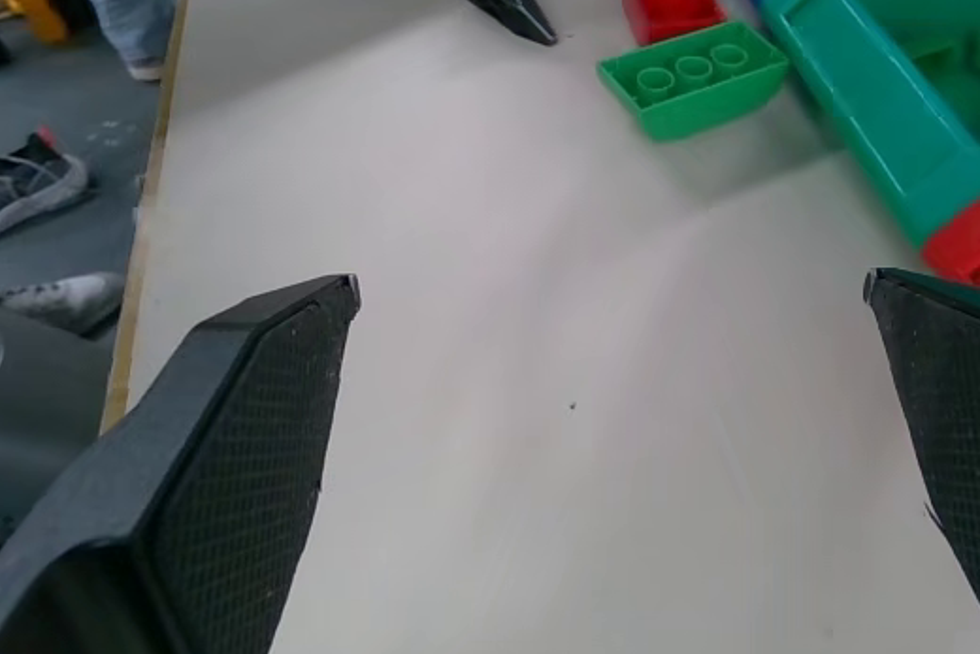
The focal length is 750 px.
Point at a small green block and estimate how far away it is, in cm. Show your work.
Location: (694, 81)
Endpoints: (684, 37), (713, 124)
Span in the image = √((713 − 684)² + (124 − 37)²) = 92 px
True span ≈ 3.4 cm
Depth = focal length × true span ÷ span in the image = 750 × 3.4 ÷ 92 = 27.7 cm
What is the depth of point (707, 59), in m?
0.27
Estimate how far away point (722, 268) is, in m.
0.22
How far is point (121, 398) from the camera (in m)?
0.19
